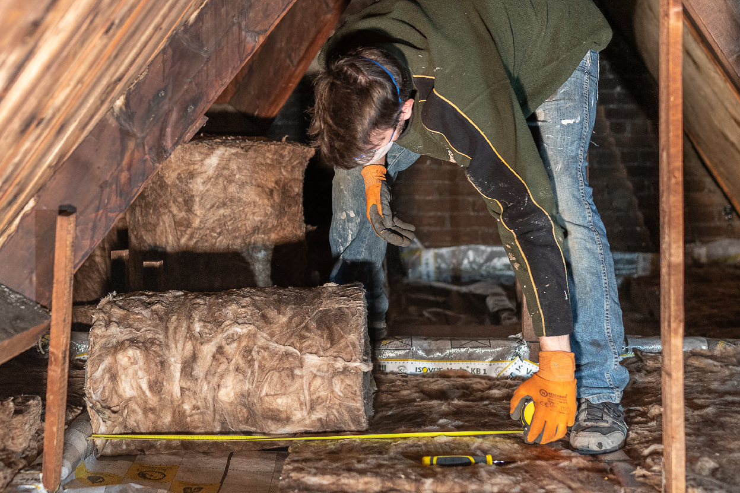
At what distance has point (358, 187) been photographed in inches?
76.9

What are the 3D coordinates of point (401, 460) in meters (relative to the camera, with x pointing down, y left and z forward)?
(0.50, -0.07, 1.47)

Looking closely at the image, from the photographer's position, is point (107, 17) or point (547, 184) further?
point (547, 184)

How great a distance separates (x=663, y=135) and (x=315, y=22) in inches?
77.3

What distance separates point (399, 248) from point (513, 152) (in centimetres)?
267

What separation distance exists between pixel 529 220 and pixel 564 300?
0.20m

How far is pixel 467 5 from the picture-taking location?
146 centimetres

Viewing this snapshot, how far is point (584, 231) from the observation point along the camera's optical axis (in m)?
1.65

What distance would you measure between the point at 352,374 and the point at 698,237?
3287mm

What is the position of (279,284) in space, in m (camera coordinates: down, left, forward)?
(0.15, 0.36, 2.49)

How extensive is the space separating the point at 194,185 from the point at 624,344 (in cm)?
157

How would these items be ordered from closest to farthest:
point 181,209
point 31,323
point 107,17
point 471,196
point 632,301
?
1. point 107,17
2. point 31,323
3. point 181,209
4. point 632,301
5. point 471,196

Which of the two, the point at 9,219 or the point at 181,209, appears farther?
the point at 181,209

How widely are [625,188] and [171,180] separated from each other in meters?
2.98

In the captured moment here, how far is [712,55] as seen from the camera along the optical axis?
243 centimetres

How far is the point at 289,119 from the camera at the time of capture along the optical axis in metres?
4.14

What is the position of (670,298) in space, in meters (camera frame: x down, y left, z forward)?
(0.10, -0.55, 1.13)

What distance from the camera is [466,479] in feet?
4.46

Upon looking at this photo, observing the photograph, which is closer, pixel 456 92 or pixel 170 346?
pixel 456 92

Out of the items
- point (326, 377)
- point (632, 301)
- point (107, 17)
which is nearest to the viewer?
point (107, 17)

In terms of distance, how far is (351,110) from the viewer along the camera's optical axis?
4.38ft

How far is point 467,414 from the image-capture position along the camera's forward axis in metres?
1.73

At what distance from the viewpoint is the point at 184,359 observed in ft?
5.24
